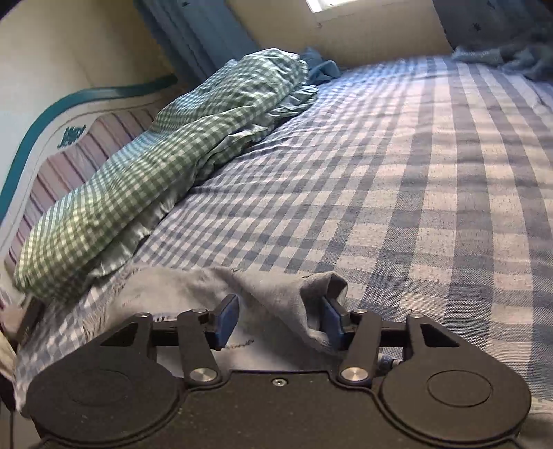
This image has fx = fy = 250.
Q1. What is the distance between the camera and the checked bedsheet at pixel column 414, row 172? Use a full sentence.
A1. The photo places the checked bedsheet at pixel column 414, row 172 at a depth of 25.0 cm.

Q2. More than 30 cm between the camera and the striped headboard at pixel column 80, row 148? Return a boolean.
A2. True

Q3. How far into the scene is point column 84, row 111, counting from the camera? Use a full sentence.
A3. Looking through the camera, point column 84, row 111 is about 85.8 cm away.

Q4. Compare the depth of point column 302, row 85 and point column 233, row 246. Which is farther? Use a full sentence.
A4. Ranking point column 302, row 85 and point column 233, row 246 by depth, the farther comes out as point column 302, row 85.

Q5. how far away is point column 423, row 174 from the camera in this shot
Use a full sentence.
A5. In camera coordinates, point column 423, row 174 has a depth of 24.0 cm.

